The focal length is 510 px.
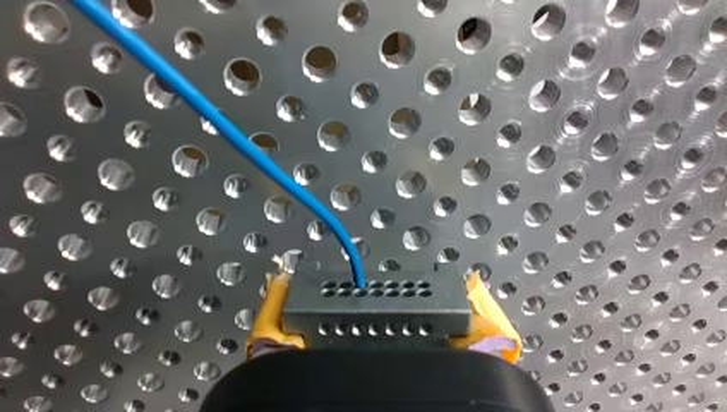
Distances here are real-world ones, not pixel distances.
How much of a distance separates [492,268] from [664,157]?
6.4cm

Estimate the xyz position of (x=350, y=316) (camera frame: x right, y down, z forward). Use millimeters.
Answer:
(-3, 21, 113)

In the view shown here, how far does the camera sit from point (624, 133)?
0.156 metres

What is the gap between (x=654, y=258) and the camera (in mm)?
186

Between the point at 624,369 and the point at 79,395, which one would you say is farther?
the point at 624,369

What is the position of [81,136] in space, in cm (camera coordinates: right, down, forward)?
(-7.4, -2.2, 13.4)

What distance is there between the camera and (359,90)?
0.140m

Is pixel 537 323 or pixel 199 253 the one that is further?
pixel 537 323

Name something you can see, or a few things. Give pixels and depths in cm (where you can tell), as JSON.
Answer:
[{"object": "blue cable", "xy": [213, 121]}, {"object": "perforated worktop", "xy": [556, 172], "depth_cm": 16.1}, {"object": "dark connector", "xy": [378, 297], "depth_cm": 11.7}]

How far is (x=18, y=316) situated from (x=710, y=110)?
0.222m

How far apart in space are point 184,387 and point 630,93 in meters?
0.177

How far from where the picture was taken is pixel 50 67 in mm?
125

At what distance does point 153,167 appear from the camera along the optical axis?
0.142 meters

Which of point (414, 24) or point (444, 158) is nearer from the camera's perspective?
point (414, 24)

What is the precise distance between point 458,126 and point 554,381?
0.128m

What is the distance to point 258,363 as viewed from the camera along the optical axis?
8.2 centimetres

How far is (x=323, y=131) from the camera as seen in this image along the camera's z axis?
0.146 m

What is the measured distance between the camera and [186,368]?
0.184 meters
